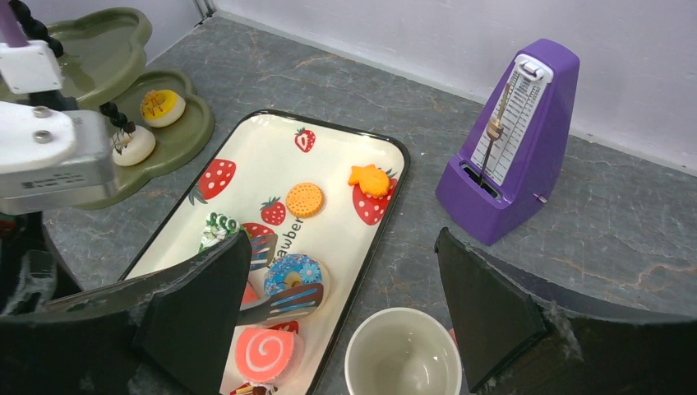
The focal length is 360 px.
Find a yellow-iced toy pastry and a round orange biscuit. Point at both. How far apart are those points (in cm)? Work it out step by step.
Yellow-iced toy pastry: at (163, 104), depth: about 55.1 cm
Round orange biscuit: at (303, 199), depth: about 44.6 cm
Offset across the image: about 27.5 cm
Depth offset = 55.1 - 44.6 = 10.5 cm
Straight-line distance = sqrt(offset across the image^2 + depth offset^2) = sqrt(27.5^2 + 10.5^2) = 29.4 cm
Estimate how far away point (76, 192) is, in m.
0.149
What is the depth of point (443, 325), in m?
0.356
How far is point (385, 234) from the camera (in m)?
0.419
